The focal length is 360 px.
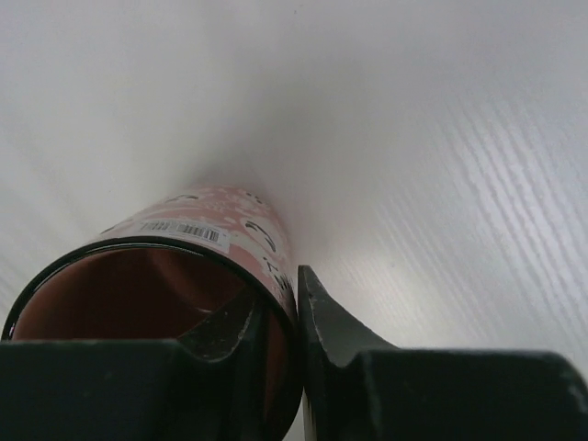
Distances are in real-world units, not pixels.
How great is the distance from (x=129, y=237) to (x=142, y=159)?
0.150 m

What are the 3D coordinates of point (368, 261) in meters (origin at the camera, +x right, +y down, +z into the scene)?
(0.042, 0.021, 0.203)

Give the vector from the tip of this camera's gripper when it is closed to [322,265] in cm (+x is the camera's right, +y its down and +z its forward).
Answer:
(2.0, 0.5, 6.3)

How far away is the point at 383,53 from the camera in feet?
0.579

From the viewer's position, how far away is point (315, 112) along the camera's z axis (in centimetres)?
19.2

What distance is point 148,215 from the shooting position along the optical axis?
123mm

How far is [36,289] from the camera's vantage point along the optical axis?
0.339 feet

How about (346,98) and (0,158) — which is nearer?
(346,98)

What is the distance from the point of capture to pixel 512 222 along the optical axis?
178mm

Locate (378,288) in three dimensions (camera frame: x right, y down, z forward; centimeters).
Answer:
(4.8, 3.7, 20.6)

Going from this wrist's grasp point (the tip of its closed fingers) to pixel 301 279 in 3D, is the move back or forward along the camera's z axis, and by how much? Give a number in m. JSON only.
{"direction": "back", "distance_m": 0.023}

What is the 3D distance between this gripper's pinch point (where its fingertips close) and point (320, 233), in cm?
6.3

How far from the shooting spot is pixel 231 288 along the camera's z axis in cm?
18.8

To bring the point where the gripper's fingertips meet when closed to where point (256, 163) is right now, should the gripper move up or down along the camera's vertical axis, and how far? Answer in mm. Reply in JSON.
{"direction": "up", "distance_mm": 55}

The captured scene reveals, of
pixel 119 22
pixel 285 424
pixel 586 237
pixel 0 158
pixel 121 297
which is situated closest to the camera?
pixel 285 424

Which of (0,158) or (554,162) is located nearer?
(554,162)

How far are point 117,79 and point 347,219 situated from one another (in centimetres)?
16.6

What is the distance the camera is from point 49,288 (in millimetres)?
109

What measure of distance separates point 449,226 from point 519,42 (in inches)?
3.52

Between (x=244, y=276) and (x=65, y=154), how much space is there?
0.705 feet

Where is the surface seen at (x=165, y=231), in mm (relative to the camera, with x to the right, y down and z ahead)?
(-36, 2, 102)

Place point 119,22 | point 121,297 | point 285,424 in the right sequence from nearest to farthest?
1. point 285,424
2. point 121,297
3. point 119,22

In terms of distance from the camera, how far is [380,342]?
0.251 ft

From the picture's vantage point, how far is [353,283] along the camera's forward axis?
20.9cm

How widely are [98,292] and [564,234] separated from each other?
21.0cm

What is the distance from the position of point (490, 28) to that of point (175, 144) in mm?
177

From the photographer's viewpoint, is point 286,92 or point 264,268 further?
point 286,92
